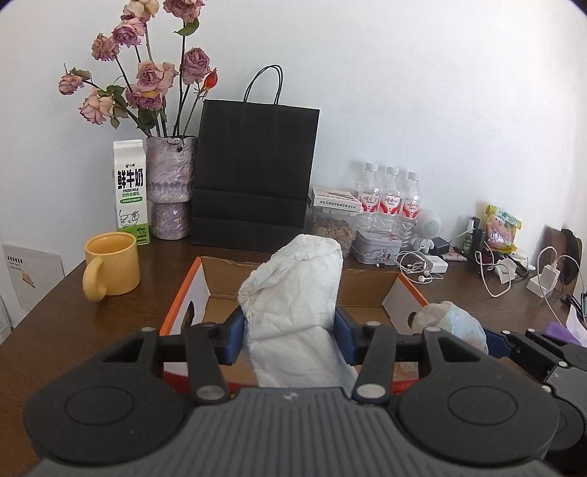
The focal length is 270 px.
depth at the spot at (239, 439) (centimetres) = 4.4
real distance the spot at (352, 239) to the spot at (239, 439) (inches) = 24.1
